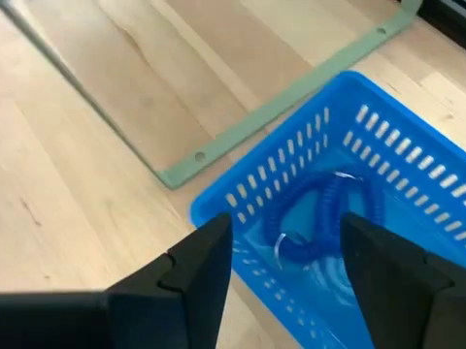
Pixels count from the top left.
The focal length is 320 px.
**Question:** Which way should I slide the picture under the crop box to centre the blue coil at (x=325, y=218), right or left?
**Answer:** Left.

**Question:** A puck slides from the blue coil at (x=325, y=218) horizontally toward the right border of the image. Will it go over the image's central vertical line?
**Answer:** No.

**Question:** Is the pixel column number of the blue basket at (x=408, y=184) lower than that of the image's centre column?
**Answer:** No.

